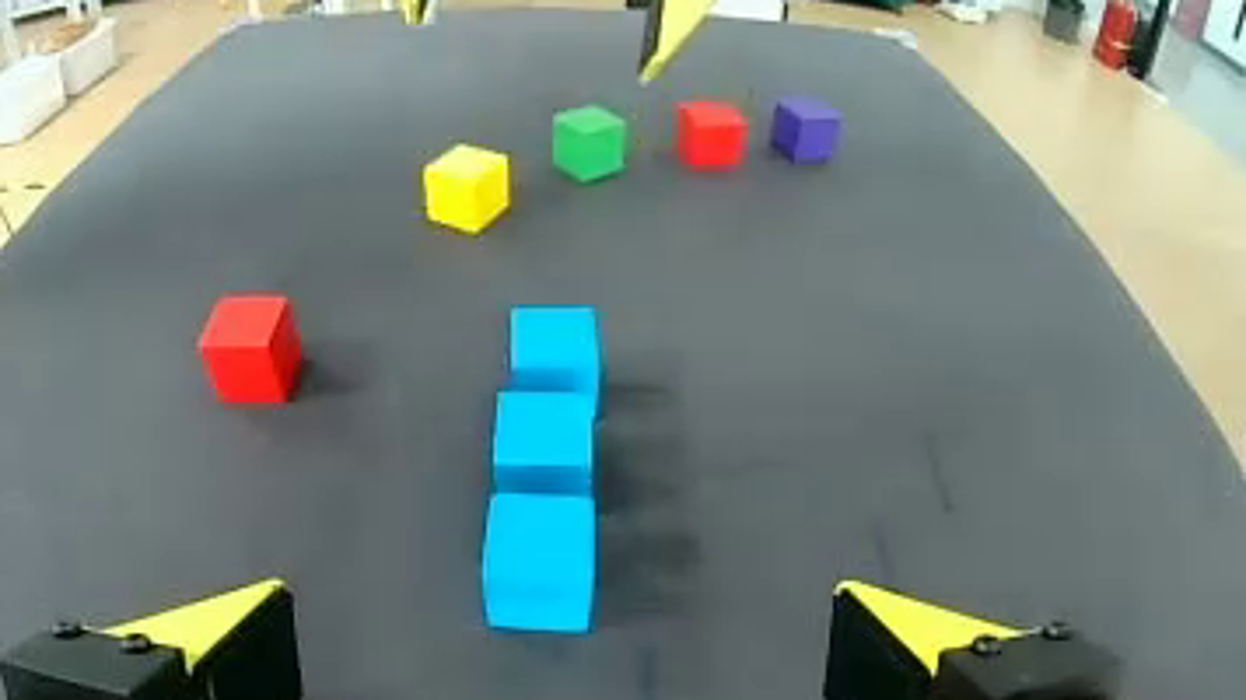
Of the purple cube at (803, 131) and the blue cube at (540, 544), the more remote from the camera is the purple cube.
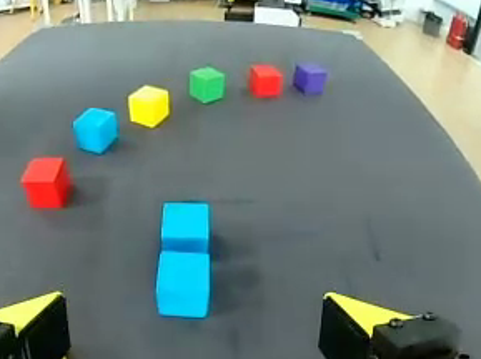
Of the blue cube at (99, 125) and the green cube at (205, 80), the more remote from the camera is the green cube.
